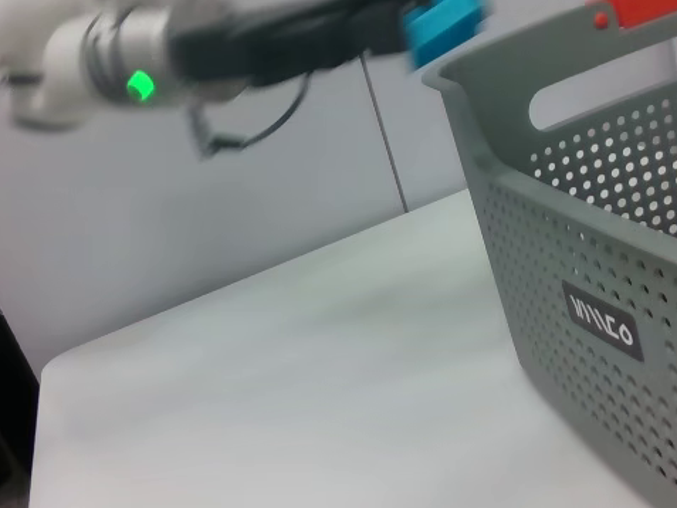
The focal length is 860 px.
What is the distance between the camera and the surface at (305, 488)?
Around 0.51 m.
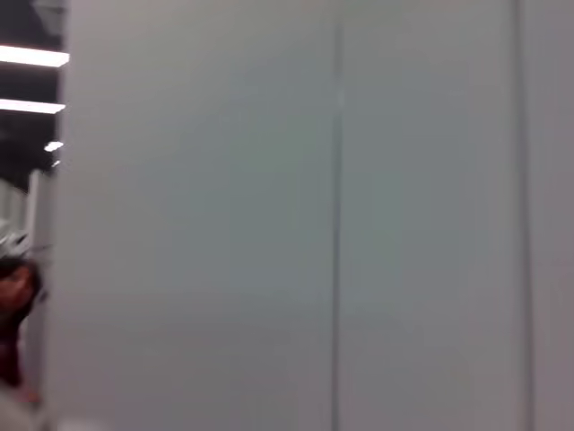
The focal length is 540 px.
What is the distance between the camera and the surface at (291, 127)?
Around 0.81 m.
